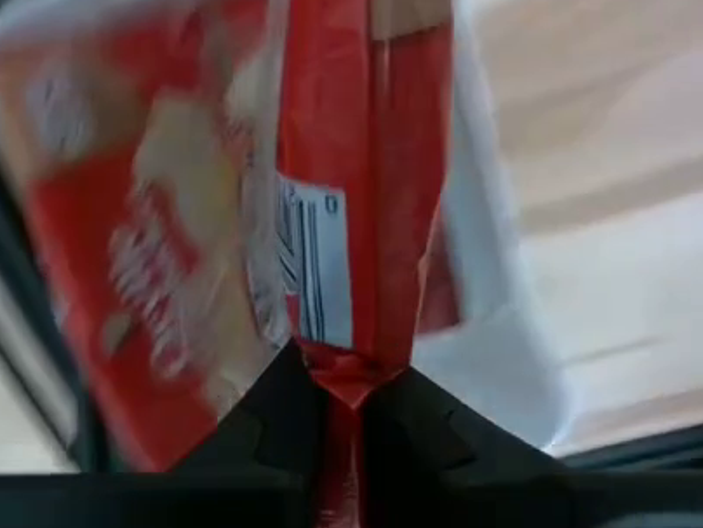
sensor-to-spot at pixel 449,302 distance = 290 millimeters.
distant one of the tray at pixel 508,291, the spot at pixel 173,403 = The tray at pixel 508,291.
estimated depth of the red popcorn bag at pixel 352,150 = 81 millimeters.
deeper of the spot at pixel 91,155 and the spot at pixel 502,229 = The spot at pixel 502,229.
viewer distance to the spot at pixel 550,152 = 259 millimeters.
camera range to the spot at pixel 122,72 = 203 millimeters.
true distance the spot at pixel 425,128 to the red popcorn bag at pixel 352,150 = 12 millimeters.
